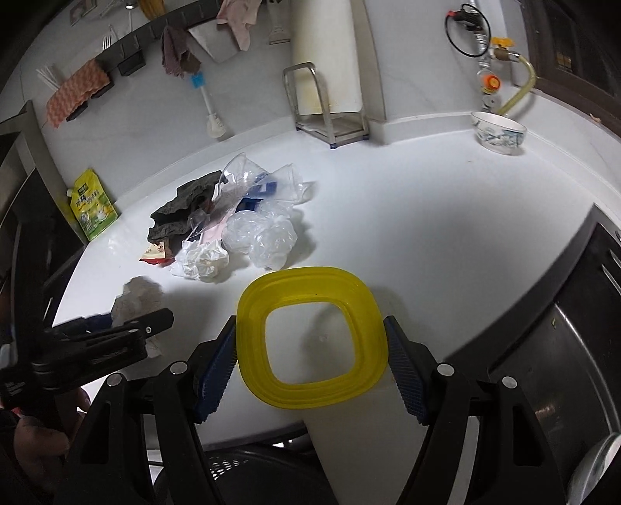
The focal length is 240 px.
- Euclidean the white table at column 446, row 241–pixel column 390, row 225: 0.058 m
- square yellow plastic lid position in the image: column 313, row 338
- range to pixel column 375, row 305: 0.120 m
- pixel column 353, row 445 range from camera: 0.108 m
